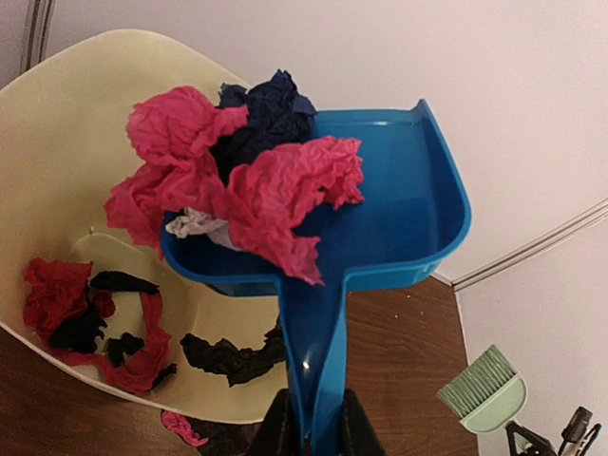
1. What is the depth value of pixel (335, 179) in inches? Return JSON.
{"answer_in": 4.5}
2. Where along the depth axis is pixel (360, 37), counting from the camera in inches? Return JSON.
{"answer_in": 14.9}
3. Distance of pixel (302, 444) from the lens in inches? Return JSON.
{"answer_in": 2.7}
